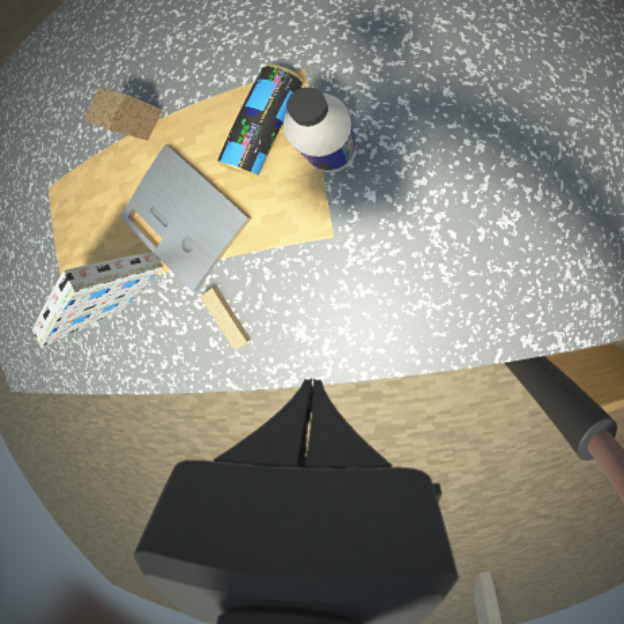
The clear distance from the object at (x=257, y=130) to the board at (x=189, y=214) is 3 cm.
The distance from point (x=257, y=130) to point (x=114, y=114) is 19 cm.
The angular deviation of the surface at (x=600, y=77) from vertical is 90 degrees.
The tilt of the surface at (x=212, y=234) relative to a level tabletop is 0 degrees.
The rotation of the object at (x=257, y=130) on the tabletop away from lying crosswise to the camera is 66 degrees.
